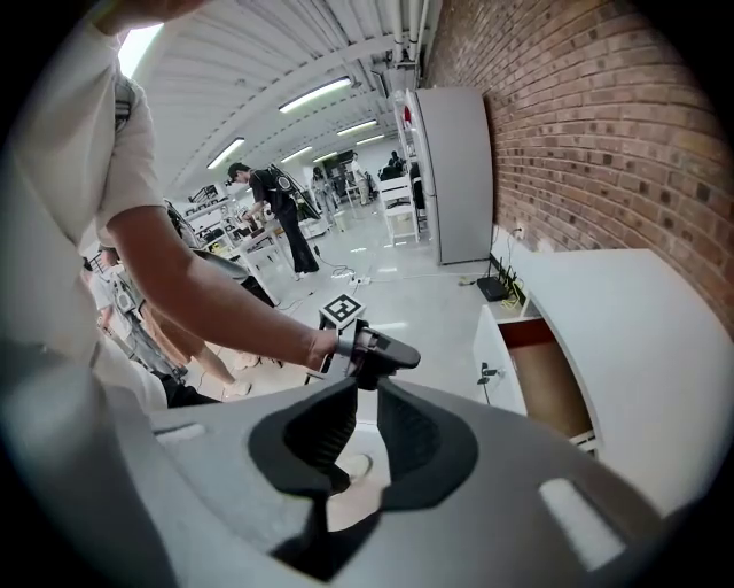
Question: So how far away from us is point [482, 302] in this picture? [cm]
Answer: Its depth is about 117 cm.

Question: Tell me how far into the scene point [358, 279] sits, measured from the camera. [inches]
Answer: It's about 74 in away.

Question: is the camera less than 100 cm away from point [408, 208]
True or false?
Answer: False

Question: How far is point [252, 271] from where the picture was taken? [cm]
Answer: 174 cm from the camera.

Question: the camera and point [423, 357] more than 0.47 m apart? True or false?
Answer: True

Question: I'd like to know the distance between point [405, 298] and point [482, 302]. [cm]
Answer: Looks like 61 cm.

